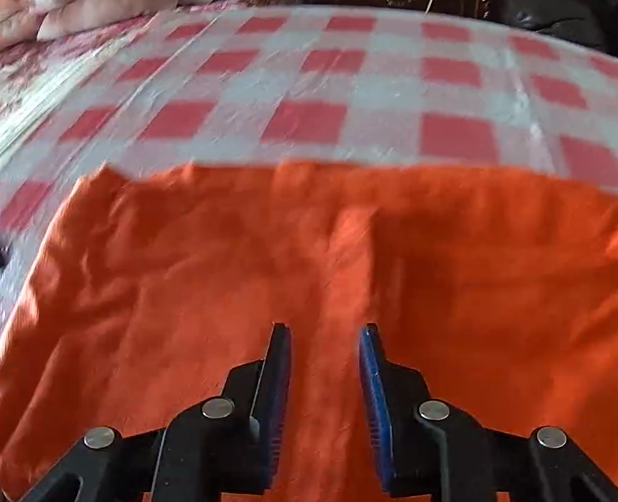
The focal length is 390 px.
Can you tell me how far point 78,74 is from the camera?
72.2cm

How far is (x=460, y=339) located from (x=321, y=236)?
8.2 centimetres

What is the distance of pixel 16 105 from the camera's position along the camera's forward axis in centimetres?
70.2

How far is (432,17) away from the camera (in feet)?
1.345

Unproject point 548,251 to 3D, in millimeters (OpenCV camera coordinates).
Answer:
(119, 0, 167)

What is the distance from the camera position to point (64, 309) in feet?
0.614

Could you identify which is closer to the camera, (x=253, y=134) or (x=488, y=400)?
(x=488, y=400)

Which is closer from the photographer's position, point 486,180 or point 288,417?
point 288,417

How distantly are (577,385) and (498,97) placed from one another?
0.250 m

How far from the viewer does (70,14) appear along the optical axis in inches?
36.09

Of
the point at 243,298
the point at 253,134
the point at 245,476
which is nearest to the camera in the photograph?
the point at 245,476

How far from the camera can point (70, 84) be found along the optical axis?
2.278 ft

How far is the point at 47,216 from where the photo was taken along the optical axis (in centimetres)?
25.3

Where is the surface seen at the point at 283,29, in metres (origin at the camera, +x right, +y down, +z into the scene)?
(-0.032, -0.262, 0.408)

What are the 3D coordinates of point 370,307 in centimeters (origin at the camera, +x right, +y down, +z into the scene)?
(2.7, 2.5, 16.8)

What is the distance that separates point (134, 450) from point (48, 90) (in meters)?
0.954

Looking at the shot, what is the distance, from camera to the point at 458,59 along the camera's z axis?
0.332m

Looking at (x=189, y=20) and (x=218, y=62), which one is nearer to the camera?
(x=218, y=62)

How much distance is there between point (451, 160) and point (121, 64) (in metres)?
0.415

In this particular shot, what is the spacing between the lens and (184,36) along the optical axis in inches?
17.19

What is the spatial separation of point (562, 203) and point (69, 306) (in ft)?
0.896

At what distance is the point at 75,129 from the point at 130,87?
3.01 inches

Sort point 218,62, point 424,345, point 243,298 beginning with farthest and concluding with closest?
point 218,62 > point 243,298 > point 424,345
